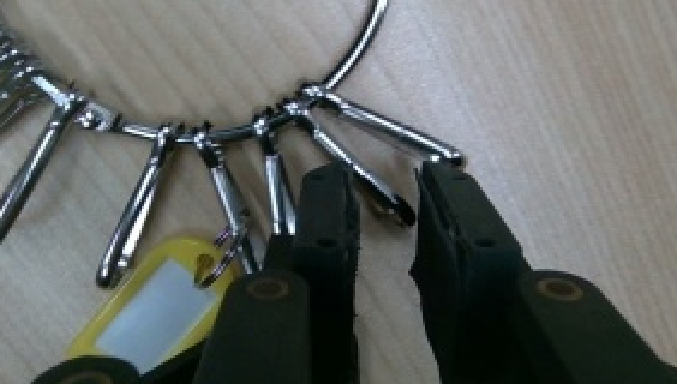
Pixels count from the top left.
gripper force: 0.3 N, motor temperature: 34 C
Question: Give the depth of the spot at (548, 176) relative to the camera. In inches, please.
Answer: That's 4.7 inches.

Question: What's the camera depth reading for the yellow tag at (147, 315)? In inches, please.
Answer: 4.6 inches or so.

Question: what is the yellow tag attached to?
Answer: it's hooked by a small split ring to one of the metal clips on the big ring.

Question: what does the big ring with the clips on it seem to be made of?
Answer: shiny metal

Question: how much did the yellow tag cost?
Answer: i can't tell the price of the tag from a photo.

Question: Could you estimate how far the spot at (656, 66) is from the camera? In inches, please.
Answer: Somewhere near 4.6 inches.

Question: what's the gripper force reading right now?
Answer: 0.3 N

